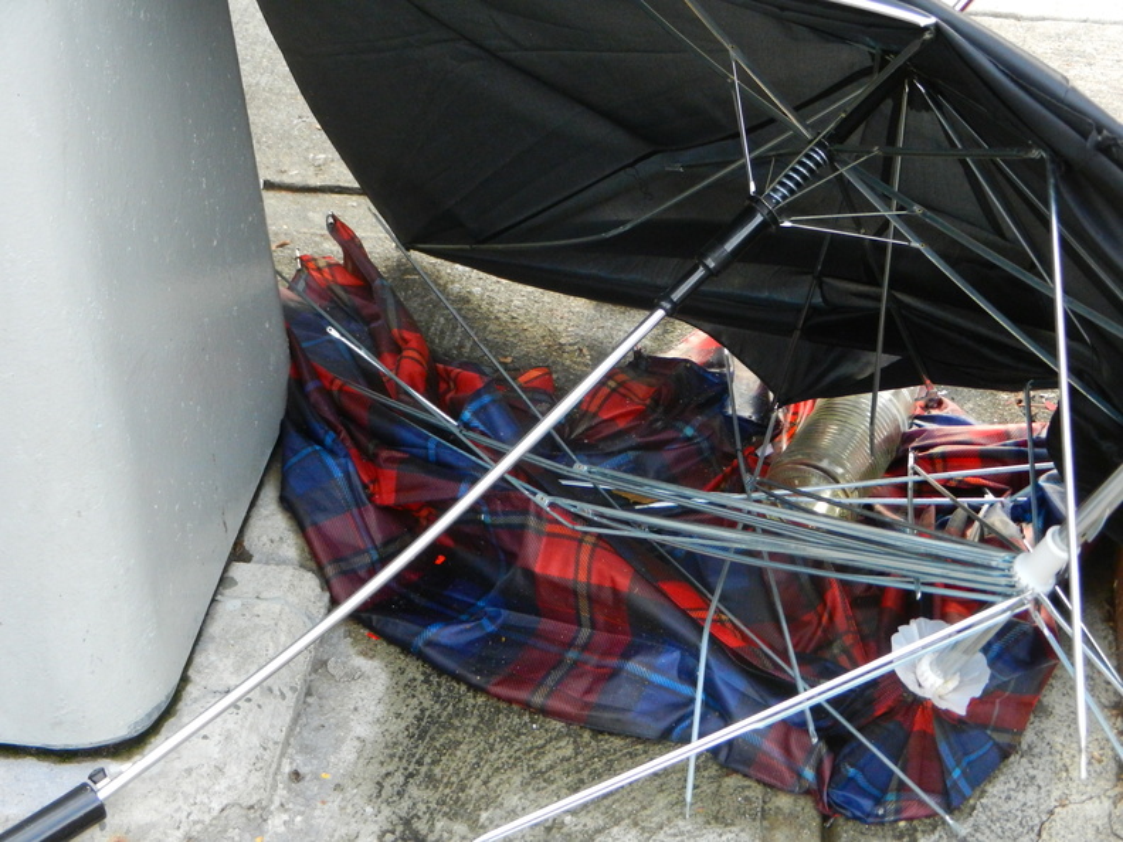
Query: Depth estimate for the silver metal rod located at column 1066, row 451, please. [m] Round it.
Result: around 0.96 metres
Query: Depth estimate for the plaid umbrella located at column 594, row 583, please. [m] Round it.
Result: around 1.28 metres
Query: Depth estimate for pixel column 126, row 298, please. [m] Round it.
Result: around 1.04 metres
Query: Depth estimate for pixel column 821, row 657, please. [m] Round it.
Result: around 1.29 metres
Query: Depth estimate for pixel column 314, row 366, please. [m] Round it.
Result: around 1.44 metres
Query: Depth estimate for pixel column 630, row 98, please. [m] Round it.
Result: around 1.24 metres
